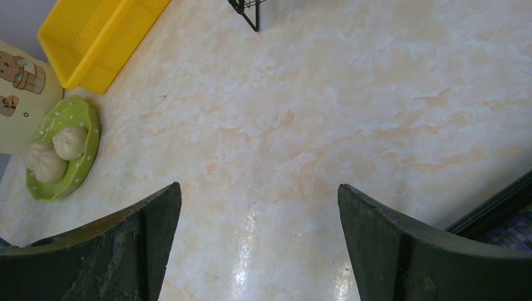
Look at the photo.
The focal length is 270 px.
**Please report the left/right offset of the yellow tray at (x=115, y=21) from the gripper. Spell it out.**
twenty-three centimetres to the left

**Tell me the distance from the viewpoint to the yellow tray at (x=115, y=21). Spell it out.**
forty-two centimetres

